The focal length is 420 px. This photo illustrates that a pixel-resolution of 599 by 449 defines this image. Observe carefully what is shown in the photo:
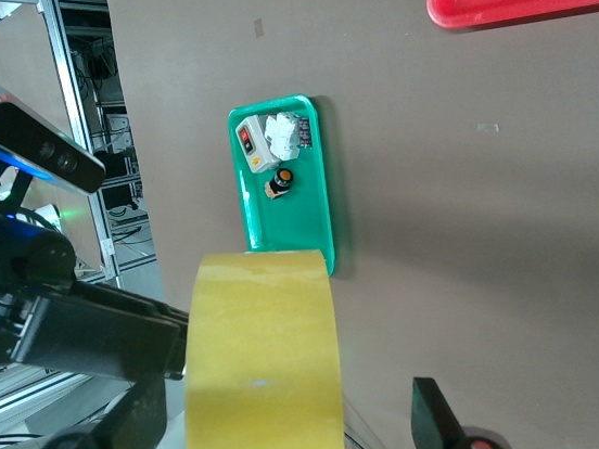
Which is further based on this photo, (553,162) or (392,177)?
(392,177)

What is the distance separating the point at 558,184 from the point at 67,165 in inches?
19.37

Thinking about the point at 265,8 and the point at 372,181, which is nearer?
the point at 372,181

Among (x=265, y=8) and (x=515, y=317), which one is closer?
(x=515, y=317)

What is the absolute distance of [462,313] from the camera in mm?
615

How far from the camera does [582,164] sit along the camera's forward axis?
1.480 feet

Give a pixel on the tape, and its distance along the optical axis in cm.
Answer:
(262,374), 13.3 cm

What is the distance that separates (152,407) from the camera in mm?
140

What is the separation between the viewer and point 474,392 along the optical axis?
2.075 feet

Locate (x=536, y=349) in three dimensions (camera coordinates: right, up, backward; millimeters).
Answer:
(318, -168, -541)

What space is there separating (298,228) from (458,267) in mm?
337

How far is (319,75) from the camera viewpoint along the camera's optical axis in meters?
0.71

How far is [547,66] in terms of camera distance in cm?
45.5

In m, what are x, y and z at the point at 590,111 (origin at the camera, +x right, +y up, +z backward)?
(0.312, 0.122, -0.434)

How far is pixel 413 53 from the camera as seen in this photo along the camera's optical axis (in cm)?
57.1

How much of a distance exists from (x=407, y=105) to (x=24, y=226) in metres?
0.51

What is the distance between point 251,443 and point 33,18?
7.302ft

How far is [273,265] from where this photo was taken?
16.4 cm
